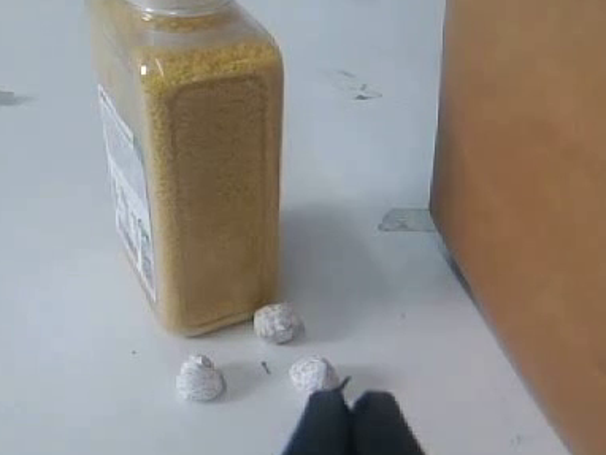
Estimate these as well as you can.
Q1. What depth does the camera see point (x=105, y=412) at in cm? Format: JSON
A1. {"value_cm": 30.3}

Q2. how far away is the bottle located at (x=189, y=132) from the camera in this shot
(Unit: cm) Format: JSON
A2. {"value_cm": 27.6}

Q3. Which is further off, point (x=486, y=38) or point (x=62, y=240)? Format: JSON
A3. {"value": "point (x=62, y=240)"}

Q4. Estimate how far from the lens point (x=603, y=365) is. (Unit: cm) Format: JSON
A4. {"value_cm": 25.6}

Q5. Next: point (x=376, y=175) or point (x=208, y=129), which is closer to the camera? Format: JSON
A5. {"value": "point (x=208, y=129)"}

Q6. Distance from camera to point (x=32, y=222): does it exceed 84 centimetres? Format: JSON
A6. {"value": false}

